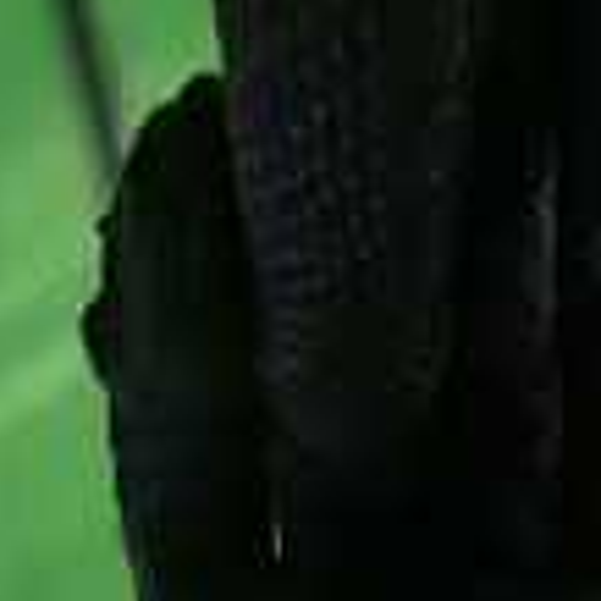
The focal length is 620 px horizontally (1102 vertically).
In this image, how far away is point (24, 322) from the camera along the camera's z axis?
120.1cm

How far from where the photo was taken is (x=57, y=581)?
131.4cm

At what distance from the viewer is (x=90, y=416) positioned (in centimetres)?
127.3

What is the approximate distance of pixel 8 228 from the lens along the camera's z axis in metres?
1.159

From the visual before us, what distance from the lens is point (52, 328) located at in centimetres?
121.9

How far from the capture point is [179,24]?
1143 millimetres

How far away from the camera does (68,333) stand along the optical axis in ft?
4.031
